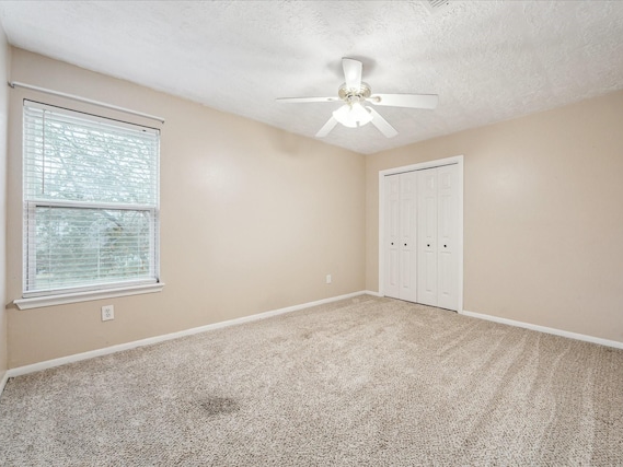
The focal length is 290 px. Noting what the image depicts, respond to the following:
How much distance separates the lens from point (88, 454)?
1.42 meters

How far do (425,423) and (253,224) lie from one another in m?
2.58

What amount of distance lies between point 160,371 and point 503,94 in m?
3.78

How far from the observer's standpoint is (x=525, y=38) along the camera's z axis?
190cm

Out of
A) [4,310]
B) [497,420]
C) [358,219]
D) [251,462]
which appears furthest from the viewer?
[358,219]

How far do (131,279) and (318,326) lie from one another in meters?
1.88

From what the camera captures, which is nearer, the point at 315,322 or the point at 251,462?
the point at 251,462

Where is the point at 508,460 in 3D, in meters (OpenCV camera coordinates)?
(0.91, 1.05, 1.31)

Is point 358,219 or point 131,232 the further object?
point 358,219

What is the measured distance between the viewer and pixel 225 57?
7.31ft

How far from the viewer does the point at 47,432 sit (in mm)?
1585

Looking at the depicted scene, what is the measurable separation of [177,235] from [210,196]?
1.74ft

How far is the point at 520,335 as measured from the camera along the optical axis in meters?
2.88

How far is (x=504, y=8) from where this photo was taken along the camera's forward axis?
1.66 m

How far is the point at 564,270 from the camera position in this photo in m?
2.87

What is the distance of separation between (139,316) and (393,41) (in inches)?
120

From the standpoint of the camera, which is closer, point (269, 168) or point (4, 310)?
point (4, 310)

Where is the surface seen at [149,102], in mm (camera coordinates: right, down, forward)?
(-1495, -1216, 2757)

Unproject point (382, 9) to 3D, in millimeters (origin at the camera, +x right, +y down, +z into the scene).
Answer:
(422, -1322, 1708)

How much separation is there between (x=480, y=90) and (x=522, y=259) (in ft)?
6.13

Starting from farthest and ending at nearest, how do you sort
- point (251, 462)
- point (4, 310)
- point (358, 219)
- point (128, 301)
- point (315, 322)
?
1. point (358, 219)
2. point (315, 322)
3. point (128, 301)
4. point (4, 310)
5. point (251, 462)

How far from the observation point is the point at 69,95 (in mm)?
2372

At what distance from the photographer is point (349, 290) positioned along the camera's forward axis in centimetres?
464
